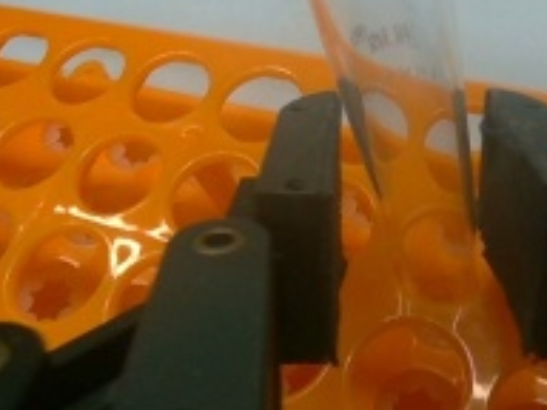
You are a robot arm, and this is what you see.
Tell me the distance from the viewpoint to the spot at 480,337. Use cm.
9.7
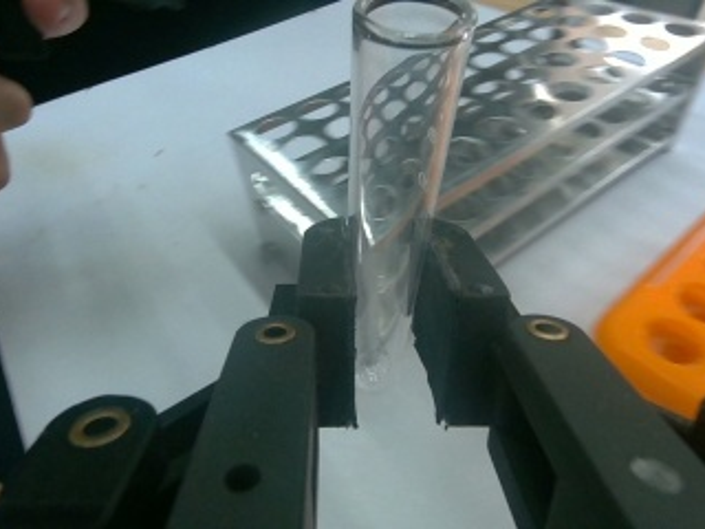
Tell me the distance from the viewpoint to the spot at 681,153. Use cm.
30.0
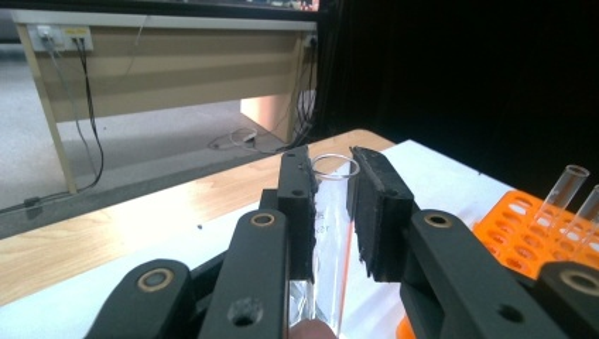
Tell me the distance from the viewpoint to the spot at 503,163. Use cm.
98.7
